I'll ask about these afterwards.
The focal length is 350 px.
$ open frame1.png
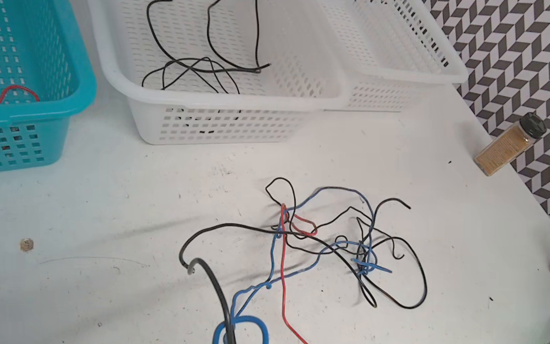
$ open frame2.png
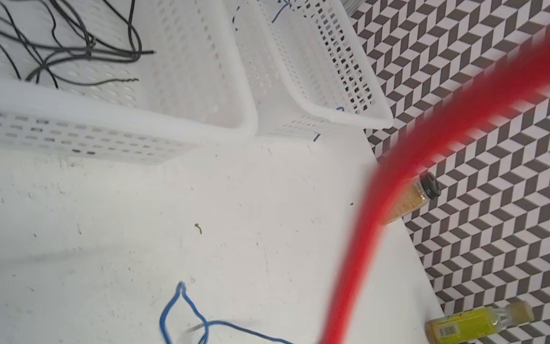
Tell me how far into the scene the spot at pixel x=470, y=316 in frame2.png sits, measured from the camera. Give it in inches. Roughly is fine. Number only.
20
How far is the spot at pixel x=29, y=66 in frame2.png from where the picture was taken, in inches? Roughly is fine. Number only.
13
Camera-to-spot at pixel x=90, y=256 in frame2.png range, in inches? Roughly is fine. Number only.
11
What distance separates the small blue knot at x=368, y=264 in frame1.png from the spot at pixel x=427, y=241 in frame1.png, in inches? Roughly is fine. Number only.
5
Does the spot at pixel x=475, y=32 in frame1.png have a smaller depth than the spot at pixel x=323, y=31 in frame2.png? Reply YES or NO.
NO
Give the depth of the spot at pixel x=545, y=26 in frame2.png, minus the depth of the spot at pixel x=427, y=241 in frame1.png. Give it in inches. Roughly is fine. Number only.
5
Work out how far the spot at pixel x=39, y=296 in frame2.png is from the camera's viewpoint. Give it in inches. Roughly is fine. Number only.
9
